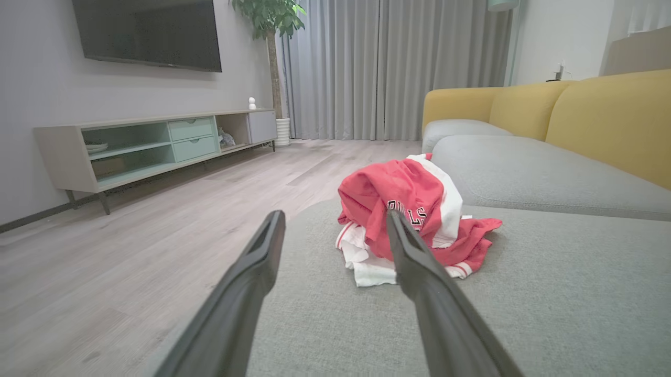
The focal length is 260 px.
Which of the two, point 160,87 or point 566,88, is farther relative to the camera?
point 160,87

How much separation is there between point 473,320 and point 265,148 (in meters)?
3.434

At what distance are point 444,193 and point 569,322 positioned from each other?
169 millimetres

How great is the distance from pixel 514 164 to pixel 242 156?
2705 mm

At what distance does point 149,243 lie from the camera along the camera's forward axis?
115.6 cm

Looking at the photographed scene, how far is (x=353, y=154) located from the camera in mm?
2855

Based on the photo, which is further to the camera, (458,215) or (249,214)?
(249,214)

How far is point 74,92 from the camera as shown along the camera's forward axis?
4.868 ft

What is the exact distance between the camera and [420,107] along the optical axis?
352.9cm

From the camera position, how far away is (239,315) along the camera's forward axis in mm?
64

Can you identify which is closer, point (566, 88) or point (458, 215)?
point (458, 215)

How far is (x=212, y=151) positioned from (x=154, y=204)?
72.1 cm

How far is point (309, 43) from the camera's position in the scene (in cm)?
364.0

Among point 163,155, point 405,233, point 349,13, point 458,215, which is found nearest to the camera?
point 405,233

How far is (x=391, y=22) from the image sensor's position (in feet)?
10.773

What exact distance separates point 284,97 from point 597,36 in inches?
139.01

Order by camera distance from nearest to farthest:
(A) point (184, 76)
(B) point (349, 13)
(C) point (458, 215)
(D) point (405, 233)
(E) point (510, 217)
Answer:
(D) point (405, 233), (C) point (458, 215), (E) point (510, 217), (A) point (184, 76), (B) point (349, 13)

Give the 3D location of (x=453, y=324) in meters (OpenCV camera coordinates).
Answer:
(0.028, 0.030, 0.061)

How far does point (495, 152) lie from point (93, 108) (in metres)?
2.325

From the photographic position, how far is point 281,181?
196.6 cm

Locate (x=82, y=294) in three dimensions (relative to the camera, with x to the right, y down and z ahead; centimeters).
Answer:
(-88.1, 33.1, 84.3)

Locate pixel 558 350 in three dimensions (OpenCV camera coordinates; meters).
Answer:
(0.186, 0.126, 0.203)

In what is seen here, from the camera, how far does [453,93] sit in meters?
2.723
